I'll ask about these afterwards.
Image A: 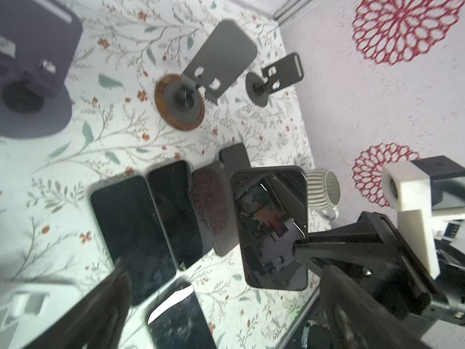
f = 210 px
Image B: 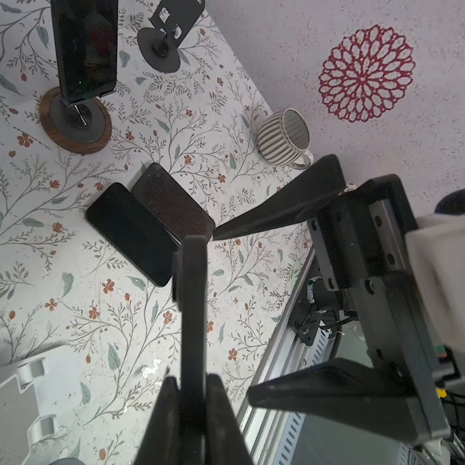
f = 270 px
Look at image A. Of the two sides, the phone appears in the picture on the left.
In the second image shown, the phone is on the left.
